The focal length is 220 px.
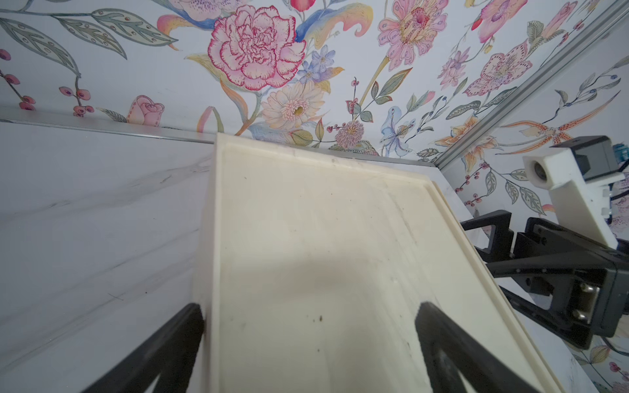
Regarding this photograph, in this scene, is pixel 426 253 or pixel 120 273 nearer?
pixel 426 253

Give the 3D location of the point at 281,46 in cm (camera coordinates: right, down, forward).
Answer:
(-5.1, -23.2, 37.6)

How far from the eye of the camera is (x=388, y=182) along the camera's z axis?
208 mm

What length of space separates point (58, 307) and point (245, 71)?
1.228 ft

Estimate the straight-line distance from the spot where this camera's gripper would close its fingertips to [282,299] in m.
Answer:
0.024

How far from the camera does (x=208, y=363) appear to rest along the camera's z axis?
8.1cm

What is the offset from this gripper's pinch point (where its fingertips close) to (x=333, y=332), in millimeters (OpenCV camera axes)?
(11, 19, 20)

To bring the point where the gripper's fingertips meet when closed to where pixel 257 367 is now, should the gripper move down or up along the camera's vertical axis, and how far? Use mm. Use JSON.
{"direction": "down", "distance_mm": 20}

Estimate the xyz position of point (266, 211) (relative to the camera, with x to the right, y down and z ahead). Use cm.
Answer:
(-2.8, 1.2, 13.8)

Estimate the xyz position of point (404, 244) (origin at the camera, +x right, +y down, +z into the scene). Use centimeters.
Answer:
(7.1, 3.8, 17.0)

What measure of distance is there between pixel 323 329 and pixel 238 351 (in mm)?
42

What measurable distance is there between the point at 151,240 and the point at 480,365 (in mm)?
338

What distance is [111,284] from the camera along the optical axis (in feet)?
0.799

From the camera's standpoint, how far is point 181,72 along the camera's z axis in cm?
35.5

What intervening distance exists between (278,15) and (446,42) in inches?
14.67

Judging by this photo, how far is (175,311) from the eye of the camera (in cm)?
25.5

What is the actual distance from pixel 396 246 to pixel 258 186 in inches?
4.28

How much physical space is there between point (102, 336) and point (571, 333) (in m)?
0.407

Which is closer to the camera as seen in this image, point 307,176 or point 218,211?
point 218,211

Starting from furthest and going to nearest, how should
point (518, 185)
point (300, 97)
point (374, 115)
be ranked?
point (518, 185)
point (374, 115)
point (300, 97)

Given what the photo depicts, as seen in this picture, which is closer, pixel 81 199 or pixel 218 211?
pixel 218 211

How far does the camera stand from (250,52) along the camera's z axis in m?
0.369

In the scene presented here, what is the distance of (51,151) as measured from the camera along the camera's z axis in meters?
0.292

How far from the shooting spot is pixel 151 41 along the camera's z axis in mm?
314

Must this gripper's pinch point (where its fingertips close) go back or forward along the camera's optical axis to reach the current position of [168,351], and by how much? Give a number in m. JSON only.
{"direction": "back", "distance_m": 0.023}

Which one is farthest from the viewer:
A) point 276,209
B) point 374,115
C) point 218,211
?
point 374,115

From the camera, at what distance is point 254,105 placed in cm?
44.0
